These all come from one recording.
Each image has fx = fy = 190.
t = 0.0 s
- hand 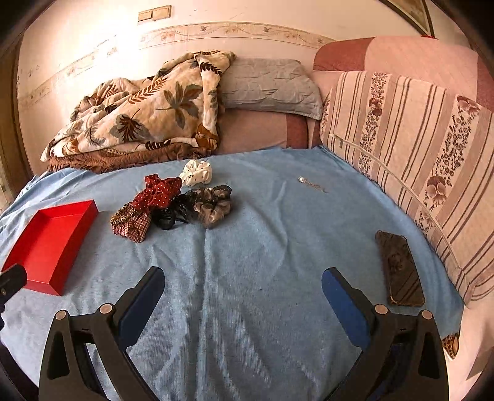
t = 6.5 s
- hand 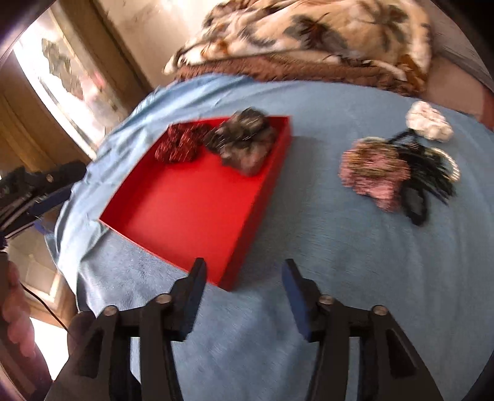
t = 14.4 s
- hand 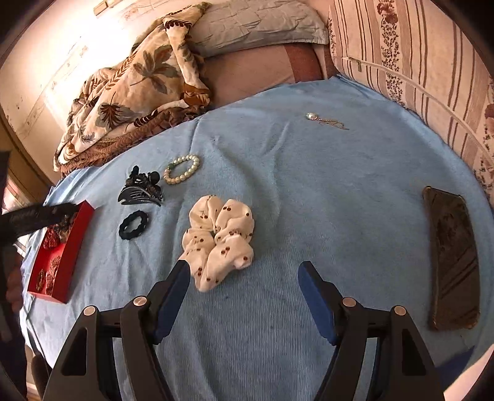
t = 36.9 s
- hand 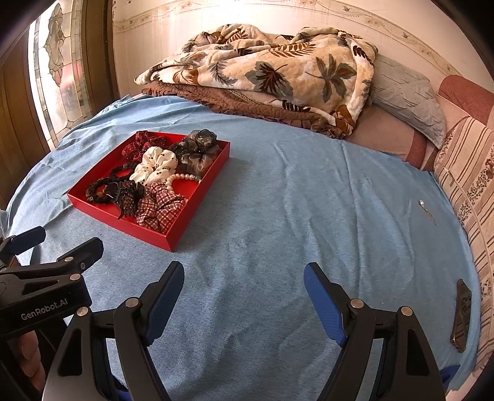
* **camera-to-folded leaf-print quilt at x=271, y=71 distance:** 425 millimetres
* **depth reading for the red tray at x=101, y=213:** 215 millimetres
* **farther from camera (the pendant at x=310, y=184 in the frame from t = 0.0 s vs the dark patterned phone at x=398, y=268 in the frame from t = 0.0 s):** the pendant
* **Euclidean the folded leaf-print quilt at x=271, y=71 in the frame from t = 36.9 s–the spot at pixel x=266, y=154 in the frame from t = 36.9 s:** 280 millimetres
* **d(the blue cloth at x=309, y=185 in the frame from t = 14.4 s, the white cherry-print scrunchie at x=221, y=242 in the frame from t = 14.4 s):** 121 millimetres
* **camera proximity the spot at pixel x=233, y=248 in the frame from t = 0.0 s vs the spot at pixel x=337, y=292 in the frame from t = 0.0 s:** the spot at pixel x=337, y=292 in the frame from t = 0.0 s
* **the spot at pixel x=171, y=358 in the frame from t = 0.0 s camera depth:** 150 millimetres
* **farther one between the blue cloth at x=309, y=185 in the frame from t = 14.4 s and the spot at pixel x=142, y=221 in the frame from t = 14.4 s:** the spot at pixel x=142, y=221 in the frame from t = 14.4 s
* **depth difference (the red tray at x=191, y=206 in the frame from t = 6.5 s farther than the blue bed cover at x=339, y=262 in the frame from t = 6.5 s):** 84 millimetres
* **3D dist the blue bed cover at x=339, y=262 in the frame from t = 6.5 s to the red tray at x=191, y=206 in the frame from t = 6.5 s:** 184 millimetres
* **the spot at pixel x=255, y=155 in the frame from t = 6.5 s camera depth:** 223 millimetres
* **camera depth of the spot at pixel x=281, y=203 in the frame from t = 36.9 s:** 302 millimetres
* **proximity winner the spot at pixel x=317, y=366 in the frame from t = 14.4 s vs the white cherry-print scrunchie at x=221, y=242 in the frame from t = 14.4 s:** the spot at pixel x=317, y=366 in the frame from t = 14.4 s
